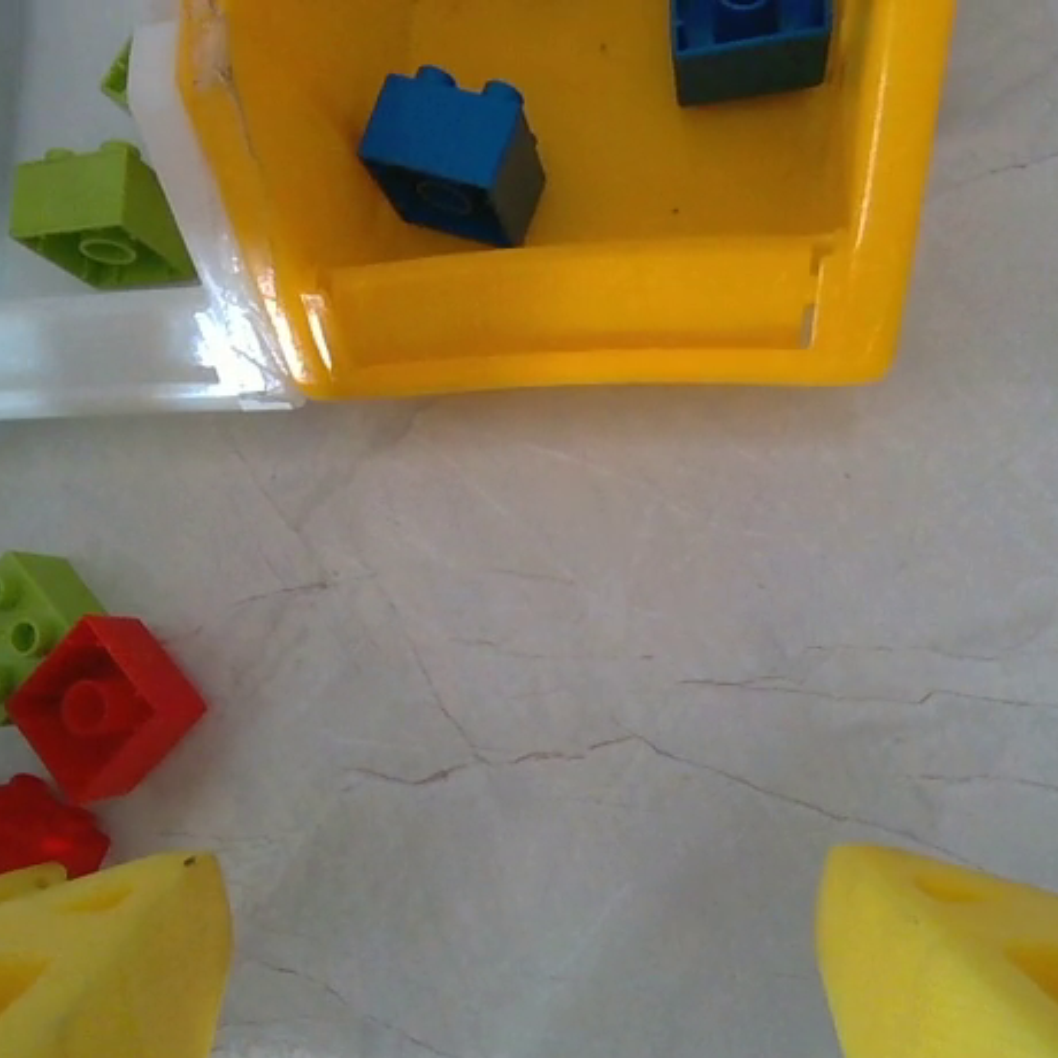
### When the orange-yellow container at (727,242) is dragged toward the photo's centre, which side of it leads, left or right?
Left.

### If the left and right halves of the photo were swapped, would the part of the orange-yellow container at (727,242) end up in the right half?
No.

